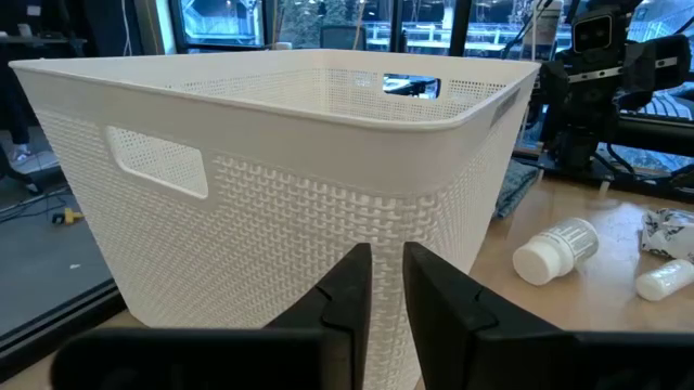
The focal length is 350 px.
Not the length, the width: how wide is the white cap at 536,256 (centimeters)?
roughly 4.7 cm
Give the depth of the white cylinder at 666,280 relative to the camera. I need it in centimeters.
I'd estimate 35.8 cm.
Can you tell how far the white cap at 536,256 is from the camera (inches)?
I'd say 14.6 in.
